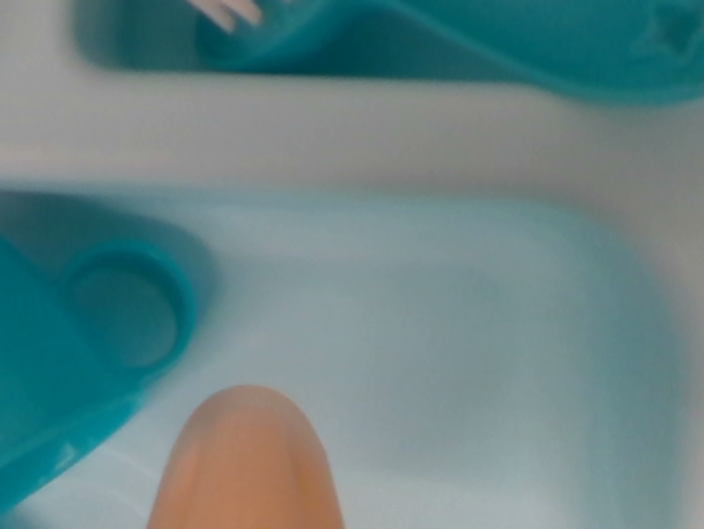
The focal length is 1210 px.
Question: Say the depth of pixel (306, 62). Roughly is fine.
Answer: 0.19m

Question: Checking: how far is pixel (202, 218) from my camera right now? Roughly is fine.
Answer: 0.24m

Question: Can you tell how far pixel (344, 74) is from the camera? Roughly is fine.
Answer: 0.19m

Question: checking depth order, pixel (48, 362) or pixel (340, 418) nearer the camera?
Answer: pixel (48, 362)

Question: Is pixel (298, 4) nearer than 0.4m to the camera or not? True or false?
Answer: true

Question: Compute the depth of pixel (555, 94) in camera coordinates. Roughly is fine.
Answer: 0.18m

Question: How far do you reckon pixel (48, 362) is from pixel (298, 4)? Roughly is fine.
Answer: 0.07m

